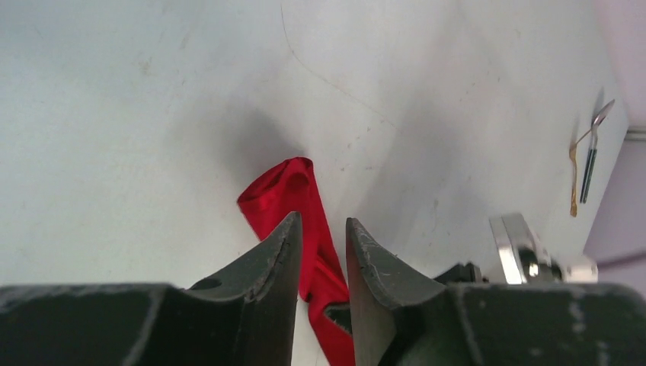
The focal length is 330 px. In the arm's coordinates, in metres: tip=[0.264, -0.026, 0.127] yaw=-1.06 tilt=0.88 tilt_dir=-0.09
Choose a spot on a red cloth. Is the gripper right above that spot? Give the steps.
Red cloth: at (281, 194)
Going straight down, the gripper lands at: (231, 183)
Offset right in the image ≈ 0.026 m
Offset up in the image ≈ -0.005 m
Image right, in the arm's axes = (cos(yaw), sin(yaw)) = (cos(-1.06), sin(-1.06)) = (0.489, -0.872)
Image up, in the arm's axes = (-sin(yaw), cos(yaw)) = (0.872, 0.489)
Move = offset right · image right + offset up · image up = 0.026 · (0.489, -0.872) + (-0.005) · (0.872, 0.489) = (0.008, -0.025) m
New position = tip + move = (0.264, -0.026) + (0.008, -0.025) = (0.272, -0.051) m
Distance to move = √(0.008² + (-0.025)²) = 0.026 m
Lined up (within 0.02 m)? 0.026 ≥ 0.02, so no
